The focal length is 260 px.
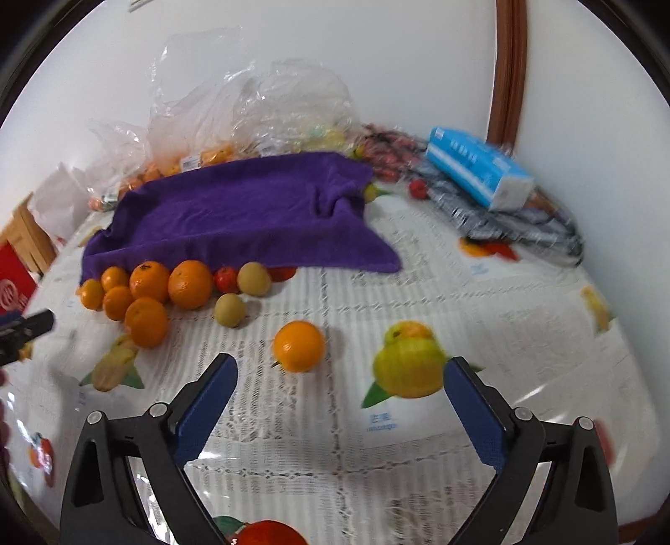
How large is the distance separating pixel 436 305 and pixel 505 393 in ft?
0.29

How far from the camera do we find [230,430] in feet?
0.42

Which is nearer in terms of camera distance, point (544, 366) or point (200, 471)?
point (200, 471)

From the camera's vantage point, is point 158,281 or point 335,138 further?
point 335,138

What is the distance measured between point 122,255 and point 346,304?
241 millimetres

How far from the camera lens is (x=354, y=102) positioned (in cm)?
43.8

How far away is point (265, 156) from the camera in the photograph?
345 millimetres

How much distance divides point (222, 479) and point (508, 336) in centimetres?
22.7

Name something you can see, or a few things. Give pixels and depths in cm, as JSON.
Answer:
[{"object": "bench", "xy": [419, 461], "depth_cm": 11.7}, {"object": "purple towel", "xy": [235, 214], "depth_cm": 29.0}]

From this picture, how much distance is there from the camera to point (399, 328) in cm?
18.5

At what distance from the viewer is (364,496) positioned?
0.345ft

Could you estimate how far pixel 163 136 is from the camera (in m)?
0.29

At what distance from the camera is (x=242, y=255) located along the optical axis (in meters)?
0.22

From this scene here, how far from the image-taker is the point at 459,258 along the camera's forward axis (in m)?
0.23

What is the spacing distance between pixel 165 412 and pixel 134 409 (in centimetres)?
12.6

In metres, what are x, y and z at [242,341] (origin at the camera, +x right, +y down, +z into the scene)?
(-0.072, 0.041, 0.178)

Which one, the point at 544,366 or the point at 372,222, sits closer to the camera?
the point at 544,366

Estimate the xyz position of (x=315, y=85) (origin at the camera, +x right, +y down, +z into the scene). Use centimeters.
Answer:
(-3.0, -25.1, 25.2)
